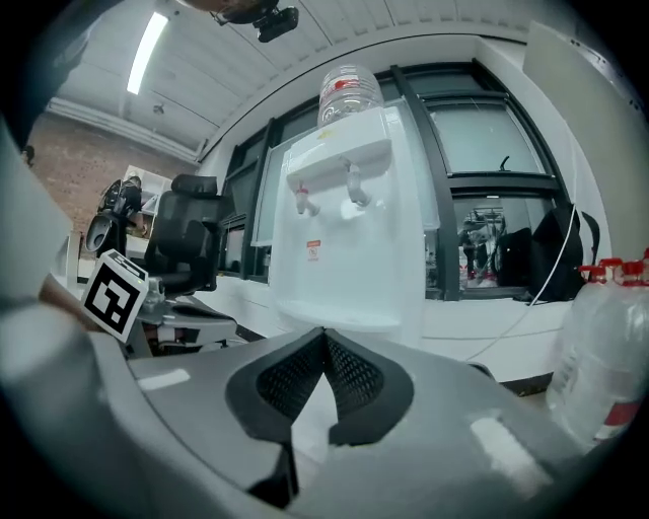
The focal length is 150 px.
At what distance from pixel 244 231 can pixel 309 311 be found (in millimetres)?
1460

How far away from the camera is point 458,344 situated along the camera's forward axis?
15.42 inches

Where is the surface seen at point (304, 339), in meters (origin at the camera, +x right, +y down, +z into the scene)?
(-0.013, 0.052, 0.087)

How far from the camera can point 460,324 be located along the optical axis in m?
0.413

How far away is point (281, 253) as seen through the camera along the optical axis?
32.2 centimetres

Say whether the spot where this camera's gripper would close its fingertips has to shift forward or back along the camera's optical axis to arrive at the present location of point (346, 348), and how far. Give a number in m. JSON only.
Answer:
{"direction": "back", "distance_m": 0.031}

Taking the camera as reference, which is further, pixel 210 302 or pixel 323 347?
pixel 210 302

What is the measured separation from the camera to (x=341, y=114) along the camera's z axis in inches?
13.09

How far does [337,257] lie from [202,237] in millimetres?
933

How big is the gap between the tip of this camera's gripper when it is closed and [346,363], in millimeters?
38

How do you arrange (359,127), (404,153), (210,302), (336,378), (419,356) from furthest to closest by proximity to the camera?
1. (210,302)
2. (359,127)
3. (404,153)
4. (336,378)
5. (419,356)

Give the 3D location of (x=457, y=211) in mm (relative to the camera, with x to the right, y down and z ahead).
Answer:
(733, -243, 688)

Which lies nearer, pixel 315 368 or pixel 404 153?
pixel 315 368

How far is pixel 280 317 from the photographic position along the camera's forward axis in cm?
29.0

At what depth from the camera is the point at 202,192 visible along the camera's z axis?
2.787ft

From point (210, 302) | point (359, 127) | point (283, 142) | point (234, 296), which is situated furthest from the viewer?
point (283, 142)

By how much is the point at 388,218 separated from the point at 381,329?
0.166 metres

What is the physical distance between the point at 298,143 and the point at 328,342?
1.343 ft

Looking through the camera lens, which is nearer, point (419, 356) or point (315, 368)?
point (419, 356)

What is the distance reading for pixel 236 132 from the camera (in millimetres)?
1742

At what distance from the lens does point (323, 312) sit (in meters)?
0.231

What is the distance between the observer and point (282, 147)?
1.481m

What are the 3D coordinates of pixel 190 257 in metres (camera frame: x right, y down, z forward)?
(-0.818, 0.020, 0.743)

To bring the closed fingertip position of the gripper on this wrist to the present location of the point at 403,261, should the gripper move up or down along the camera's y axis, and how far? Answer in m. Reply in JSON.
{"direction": "up", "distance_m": 0.045}

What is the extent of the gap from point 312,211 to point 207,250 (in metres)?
0.751

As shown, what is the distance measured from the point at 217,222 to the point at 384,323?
0.678 m

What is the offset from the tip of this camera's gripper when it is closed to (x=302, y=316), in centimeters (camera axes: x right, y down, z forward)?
(-2.9, 4.1, 11.5)
